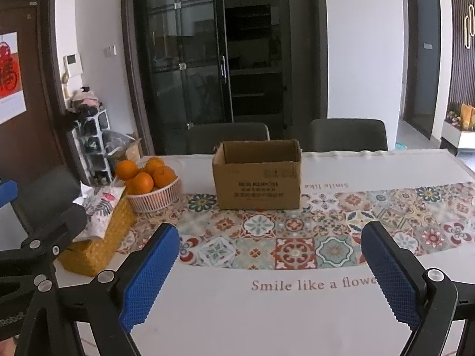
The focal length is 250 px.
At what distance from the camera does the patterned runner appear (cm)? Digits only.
56.8

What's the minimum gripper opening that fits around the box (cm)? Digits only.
23.2

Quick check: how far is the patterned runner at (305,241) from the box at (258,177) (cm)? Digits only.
20.4

